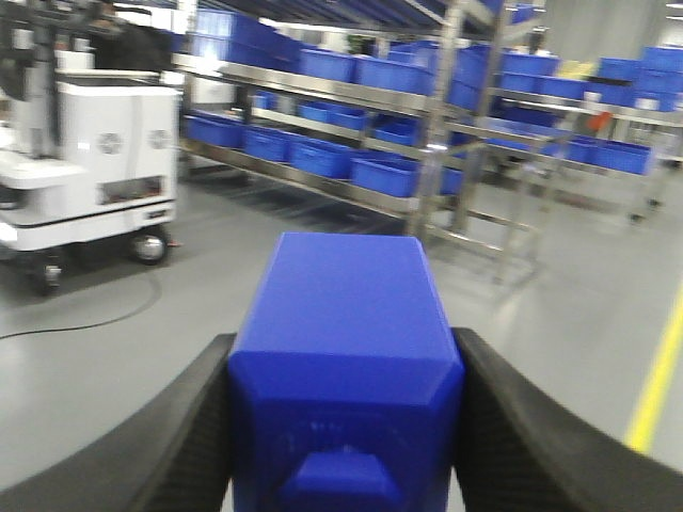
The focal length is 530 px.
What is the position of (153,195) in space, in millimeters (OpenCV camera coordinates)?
(-881, -202, 2478)

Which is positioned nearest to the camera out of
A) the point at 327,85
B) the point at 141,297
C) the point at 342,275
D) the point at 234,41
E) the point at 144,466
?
the point at 144,466

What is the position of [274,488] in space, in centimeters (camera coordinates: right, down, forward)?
(-1.2, 4.6, 9.8)

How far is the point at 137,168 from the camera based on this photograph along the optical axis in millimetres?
2367

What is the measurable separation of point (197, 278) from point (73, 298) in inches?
19.46

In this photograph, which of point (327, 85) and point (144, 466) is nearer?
point (144, 466)

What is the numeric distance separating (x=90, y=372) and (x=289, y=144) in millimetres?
2122

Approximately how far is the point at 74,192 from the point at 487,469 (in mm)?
2166

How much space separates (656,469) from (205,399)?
0.07m

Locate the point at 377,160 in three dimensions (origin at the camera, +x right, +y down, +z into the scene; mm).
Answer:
(209, -465, 3126)

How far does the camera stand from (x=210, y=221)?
3.33 m

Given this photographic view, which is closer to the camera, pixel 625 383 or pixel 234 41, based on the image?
pixel 625 383

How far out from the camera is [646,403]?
1.98 meters

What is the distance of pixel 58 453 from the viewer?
1.35m

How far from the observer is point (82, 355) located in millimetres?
1729

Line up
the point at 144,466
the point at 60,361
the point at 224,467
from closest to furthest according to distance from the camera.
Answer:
the point at 144,466, the point at 224,467, the point at 60,361

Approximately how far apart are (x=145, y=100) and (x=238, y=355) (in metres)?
2.45

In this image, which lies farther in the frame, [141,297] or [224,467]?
[141,297]

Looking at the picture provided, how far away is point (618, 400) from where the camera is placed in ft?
6.49

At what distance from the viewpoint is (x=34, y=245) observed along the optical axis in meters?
1.92

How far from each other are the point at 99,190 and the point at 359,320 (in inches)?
86.78

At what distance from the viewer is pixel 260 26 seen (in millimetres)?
3625

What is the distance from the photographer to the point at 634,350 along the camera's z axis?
92.74 inches
